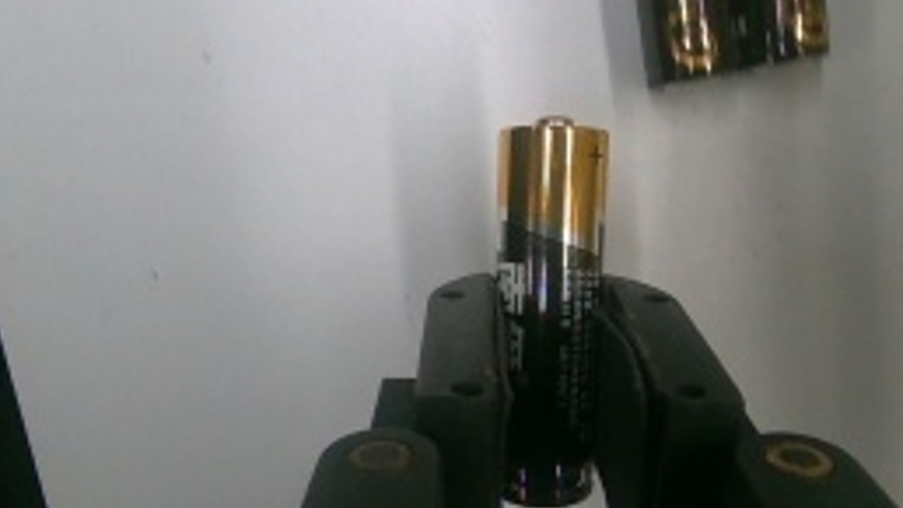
The actual length of the black-and-gold cylindrical battery @ <554, 152> is close to 52 mm.
The black-and-gold cylindrical battery @ <554, 152> measures 12 mm across.
